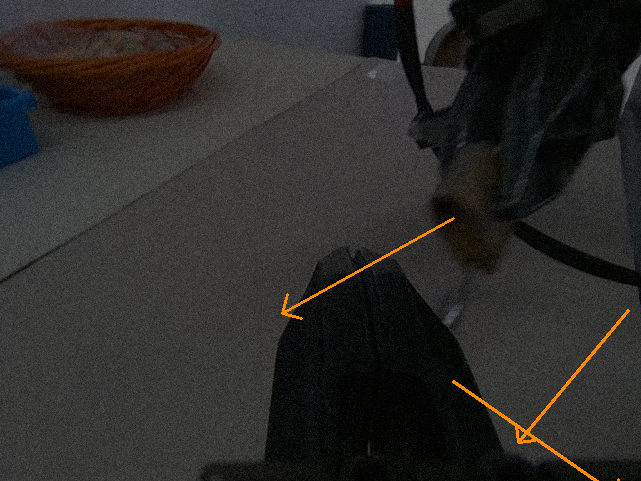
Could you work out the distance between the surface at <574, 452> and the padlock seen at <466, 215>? That's roughly 0.163 m.
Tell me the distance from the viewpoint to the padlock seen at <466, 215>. The camera is 0.079 m from the padlock seen at <466, 215>.
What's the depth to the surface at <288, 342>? Looks like 0.067 m.
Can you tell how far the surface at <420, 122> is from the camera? The surface at <420, 122> sits about 0.152 m away.
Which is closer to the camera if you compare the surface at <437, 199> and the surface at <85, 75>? The closer one is the surface at <437, 199>.
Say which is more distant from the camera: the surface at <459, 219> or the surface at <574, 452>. That's the surface at <574, 452>.
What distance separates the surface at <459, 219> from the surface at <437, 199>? I get 0.006 m.
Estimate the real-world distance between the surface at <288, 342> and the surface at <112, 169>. 0.365 m
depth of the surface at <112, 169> I'd say 0.367 m.
